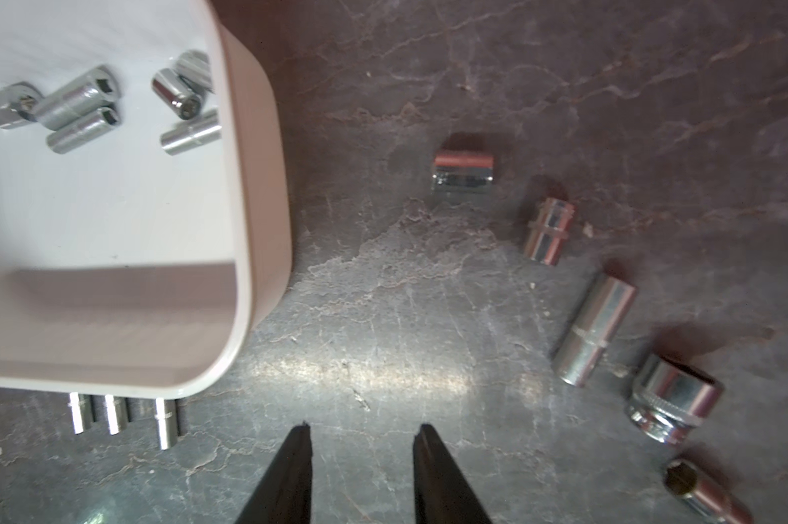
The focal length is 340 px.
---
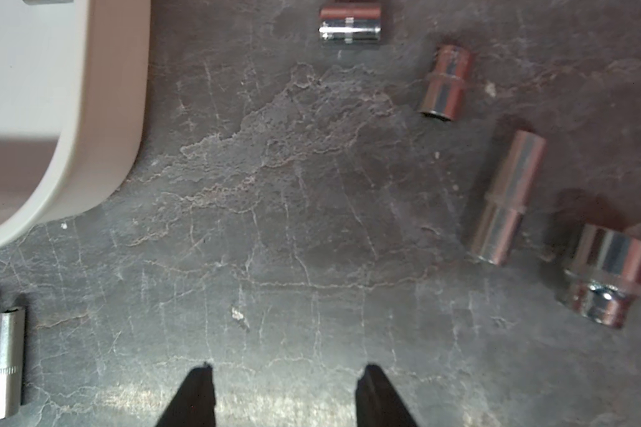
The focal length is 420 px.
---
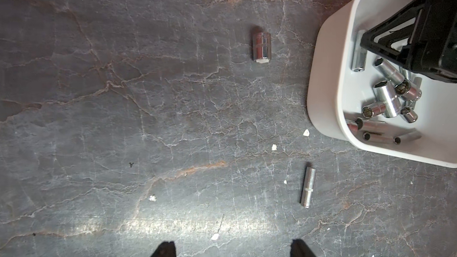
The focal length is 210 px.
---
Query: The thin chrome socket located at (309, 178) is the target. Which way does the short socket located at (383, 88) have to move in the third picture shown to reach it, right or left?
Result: left
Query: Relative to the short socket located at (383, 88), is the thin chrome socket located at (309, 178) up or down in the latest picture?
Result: down
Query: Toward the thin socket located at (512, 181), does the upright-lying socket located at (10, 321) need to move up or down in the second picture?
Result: up
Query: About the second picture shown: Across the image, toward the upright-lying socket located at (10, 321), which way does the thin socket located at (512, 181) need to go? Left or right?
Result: left
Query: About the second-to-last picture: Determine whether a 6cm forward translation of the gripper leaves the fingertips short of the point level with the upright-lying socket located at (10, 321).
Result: yes
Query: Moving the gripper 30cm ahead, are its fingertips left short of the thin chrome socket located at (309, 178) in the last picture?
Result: no
